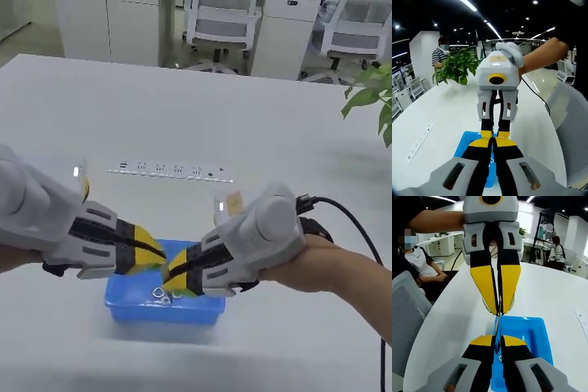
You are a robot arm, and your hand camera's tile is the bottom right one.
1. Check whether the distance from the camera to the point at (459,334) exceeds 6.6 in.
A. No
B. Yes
B
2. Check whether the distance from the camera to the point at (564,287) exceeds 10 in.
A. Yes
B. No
A
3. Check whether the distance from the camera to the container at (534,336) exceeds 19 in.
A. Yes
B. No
B
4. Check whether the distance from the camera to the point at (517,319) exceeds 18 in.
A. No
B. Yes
A
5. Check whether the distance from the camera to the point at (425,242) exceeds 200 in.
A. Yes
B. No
B
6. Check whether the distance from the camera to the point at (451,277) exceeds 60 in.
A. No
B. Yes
A
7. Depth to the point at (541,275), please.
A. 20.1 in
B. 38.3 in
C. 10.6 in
A
